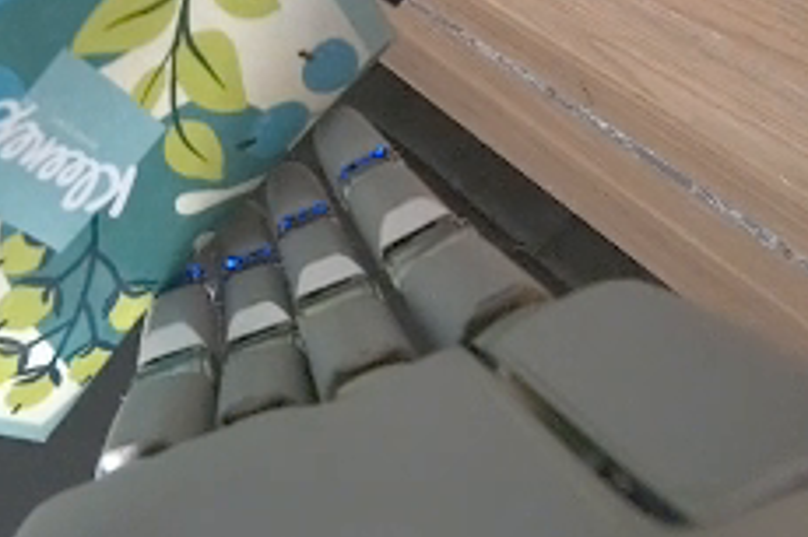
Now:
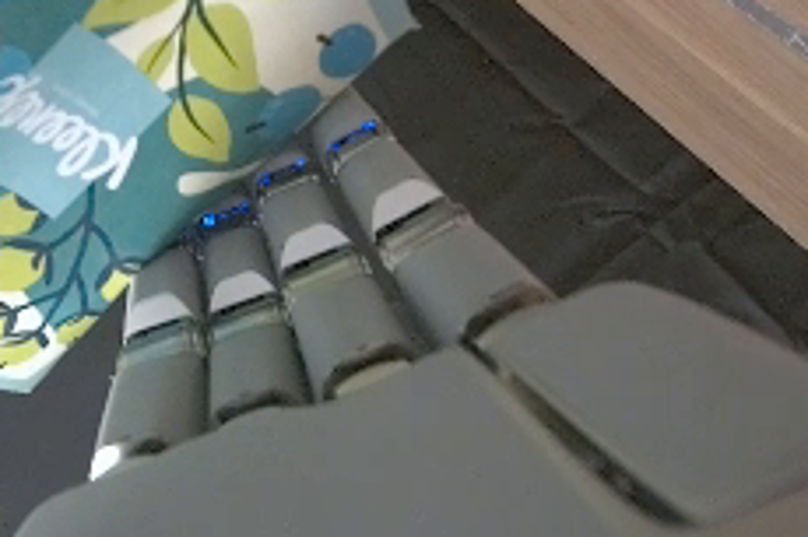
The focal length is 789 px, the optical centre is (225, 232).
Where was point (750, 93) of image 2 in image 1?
[679, 230]
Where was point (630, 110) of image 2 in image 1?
[590, 235]
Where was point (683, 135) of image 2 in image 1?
[641, 259]
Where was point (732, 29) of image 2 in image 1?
[645, 176]
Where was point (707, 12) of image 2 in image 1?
[621, 160]
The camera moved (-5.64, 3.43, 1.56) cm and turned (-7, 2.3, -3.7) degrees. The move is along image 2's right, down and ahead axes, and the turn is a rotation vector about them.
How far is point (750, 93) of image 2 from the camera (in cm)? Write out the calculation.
Match in image 1: (679, 230)
Lens distortion: small, but non-square pixels can throw off triangulation
Depth ~ 47.4 cm
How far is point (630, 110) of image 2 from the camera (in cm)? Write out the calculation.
Match in image 1: (590, 235)
Lens distortion: small, but non-square pixels can throw off triangulation
Depth ~ 66.7 cm
